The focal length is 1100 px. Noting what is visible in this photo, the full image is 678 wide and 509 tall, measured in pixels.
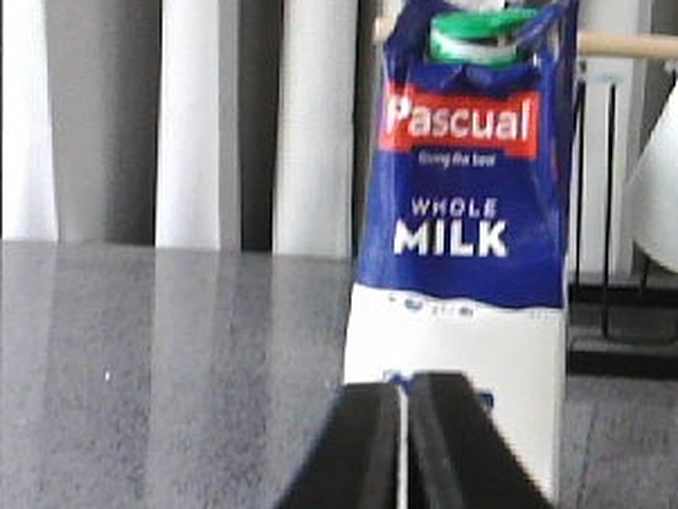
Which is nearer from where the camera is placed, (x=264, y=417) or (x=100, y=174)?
(x=264, y=417)

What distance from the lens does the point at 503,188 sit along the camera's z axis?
347 mm

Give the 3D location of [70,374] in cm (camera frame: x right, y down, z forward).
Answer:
(-13.2, 5.9, 56.7)

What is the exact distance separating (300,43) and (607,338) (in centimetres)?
29.8

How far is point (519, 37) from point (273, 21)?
1.545 feet

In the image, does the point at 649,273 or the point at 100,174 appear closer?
the point at 649,273

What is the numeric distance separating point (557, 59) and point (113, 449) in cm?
26.0

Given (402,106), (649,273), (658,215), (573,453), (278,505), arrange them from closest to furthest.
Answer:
1. (278,505)
2. (402,106)
3. (573,453)
4. (658,215)
5. (649,273)

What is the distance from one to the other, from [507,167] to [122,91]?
50.5 centimetres

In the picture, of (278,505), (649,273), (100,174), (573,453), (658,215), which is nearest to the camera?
(278,505)

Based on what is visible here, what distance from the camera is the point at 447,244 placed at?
347 mm

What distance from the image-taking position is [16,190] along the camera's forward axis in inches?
31.35

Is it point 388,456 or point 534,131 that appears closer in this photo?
point 388,456

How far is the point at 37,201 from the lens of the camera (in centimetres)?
79.4

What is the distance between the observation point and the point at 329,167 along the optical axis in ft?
2.581

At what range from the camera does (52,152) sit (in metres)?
0.778

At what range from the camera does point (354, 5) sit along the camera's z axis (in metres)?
0.755

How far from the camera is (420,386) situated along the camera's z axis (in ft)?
0.372

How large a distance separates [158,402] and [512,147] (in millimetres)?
259

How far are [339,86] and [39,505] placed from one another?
1.332ft

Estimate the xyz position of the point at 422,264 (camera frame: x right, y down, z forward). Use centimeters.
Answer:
(2.6, 0.3, 34.6)

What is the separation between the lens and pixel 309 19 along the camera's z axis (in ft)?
2.471

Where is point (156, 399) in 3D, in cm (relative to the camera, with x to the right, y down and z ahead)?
(-8.6, 6.8, 54.1)
